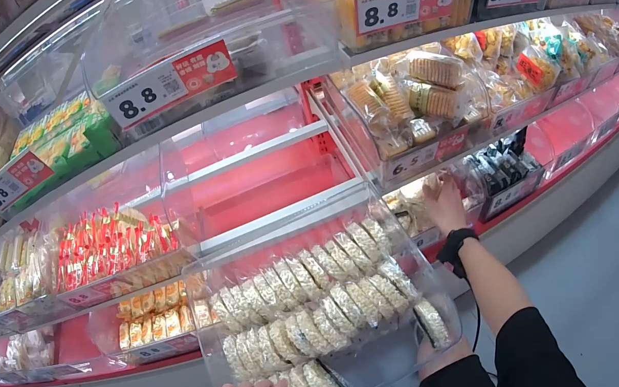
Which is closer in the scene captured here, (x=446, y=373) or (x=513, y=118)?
(x=446, y=373)

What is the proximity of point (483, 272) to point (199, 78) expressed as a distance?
0.474 m

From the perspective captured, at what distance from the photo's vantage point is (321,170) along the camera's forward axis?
0.975m

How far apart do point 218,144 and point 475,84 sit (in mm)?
980

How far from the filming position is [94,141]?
35.7cm

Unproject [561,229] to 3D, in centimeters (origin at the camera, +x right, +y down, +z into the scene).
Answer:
(84.3, 13.3, 80.1)

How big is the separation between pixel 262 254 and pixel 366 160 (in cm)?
27.0

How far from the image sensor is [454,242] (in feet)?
1.529

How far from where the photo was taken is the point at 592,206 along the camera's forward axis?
77.9 centimetres

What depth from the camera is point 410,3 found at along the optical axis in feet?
1.160

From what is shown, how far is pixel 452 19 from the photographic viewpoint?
0.405m

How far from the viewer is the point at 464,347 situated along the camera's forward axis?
1.497ft

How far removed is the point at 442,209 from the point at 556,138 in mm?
614

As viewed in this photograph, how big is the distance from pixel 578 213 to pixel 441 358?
2.732 ft

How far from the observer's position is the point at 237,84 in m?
0.389

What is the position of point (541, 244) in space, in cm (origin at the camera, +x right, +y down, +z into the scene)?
(75.3, 17.8, 81.2)

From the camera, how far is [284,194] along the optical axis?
94.7 centimetres

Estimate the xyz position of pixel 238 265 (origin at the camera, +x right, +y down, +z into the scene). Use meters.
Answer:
(-0.122, 0.125, 0.524)

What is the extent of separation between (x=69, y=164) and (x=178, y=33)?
0.462m
